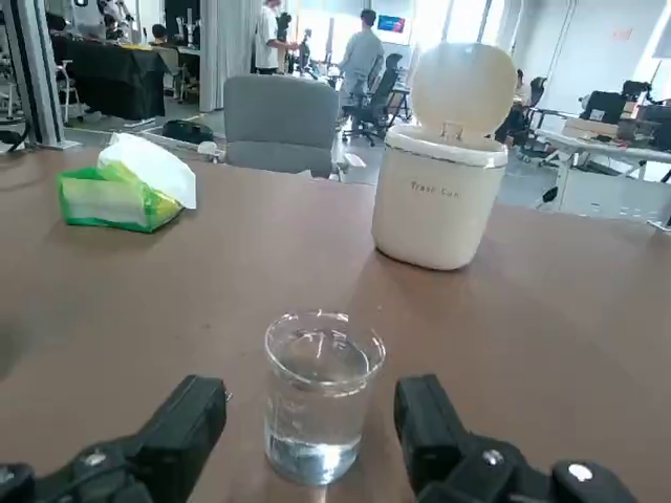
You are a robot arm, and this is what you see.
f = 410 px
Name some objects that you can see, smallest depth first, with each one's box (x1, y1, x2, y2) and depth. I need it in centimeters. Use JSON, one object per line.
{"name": "white trash can", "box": [372, 44, 517, 270], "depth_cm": 40.2}
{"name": "green tissue pack", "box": [58, 134, 195, 233], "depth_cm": 42.5}
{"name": "gray office chair", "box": [223, 75, 339, 178], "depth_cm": 158.3}
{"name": "white desk", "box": [538, 130, 671, 222], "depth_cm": 231.3}
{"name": "cardboard box", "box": [563, 118, 618, 138], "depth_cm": 233.9}
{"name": "black cloth-covered table", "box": [51, 36, 168, 121], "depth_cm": 423.2}
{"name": "black office chair", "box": [342, 69, 398, 147], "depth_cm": 506.0}
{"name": "wall-mounted screen", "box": [377, 16, 406, 34], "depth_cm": 508.1}
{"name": "black office chair", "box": [506, 76, 546, 150], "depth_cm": 533.0}
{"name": "gray curtain", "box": [200, 0, 261, 112], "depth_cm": 537.4}
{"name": "black office chair", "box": [514, 76, 549, 166], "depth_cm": 543.6}
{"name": "gray office chair", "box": [152, 46, 185, 101], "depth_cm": 556.2}

